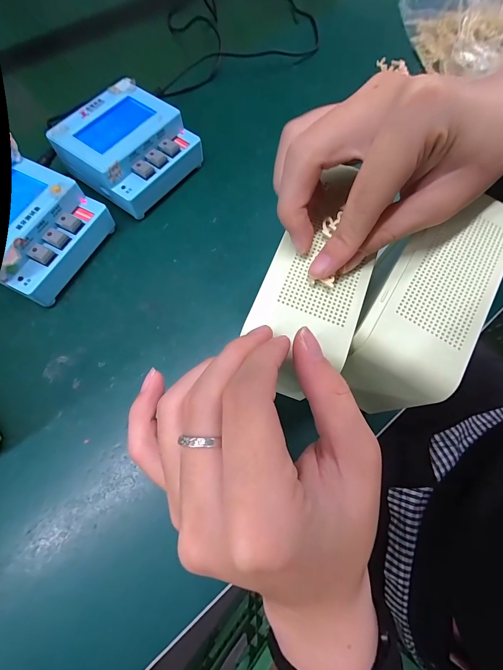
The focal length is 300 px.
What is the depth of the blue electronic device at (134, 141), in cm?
29.8
